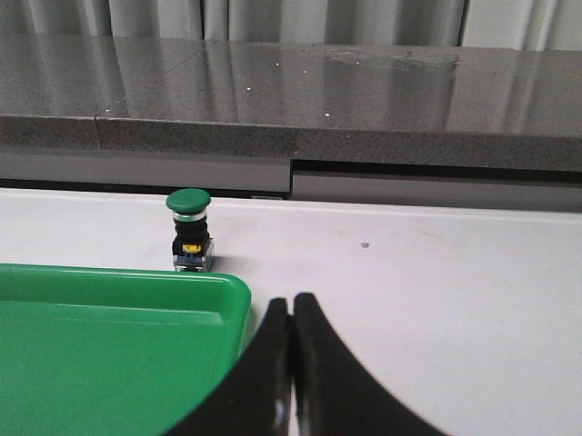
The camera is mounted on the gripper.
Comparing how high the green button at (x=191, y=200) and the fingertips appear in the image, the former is higher.
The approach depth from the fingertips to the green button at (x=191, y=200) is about 0.27 m.
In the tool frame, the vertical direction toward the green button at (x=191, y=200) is down.
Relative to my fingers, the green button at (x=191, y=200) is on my left.
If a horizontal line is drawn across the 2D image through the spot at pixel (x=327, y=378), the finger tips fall above it.
